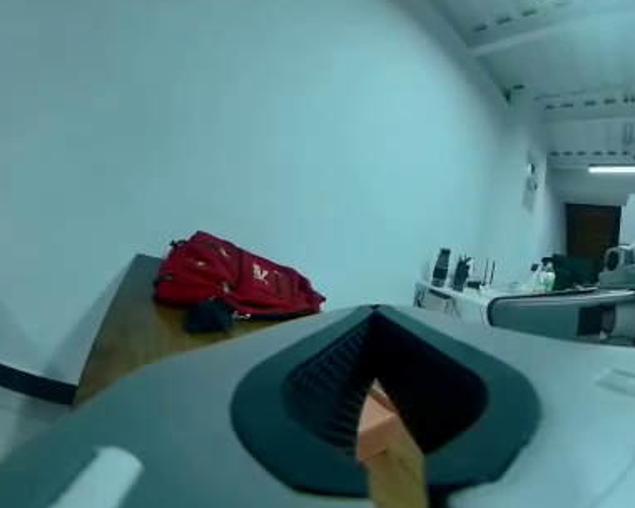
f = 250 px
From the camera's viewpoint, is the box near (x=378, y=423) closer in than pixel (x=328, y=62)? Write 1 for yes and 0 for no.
1
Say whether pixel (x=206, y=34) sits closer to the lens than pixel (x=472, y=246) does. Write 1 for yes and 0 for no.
1
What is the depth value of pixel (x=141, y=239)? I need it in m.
around 0.837 m
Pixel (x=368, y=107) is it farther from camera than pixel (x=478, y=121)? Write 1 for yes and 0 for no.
0
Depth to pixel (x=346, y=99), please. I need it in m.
around 1.040 m
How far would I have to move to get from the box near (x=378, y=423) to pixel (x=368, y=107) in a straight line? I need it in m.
around 1.257 m
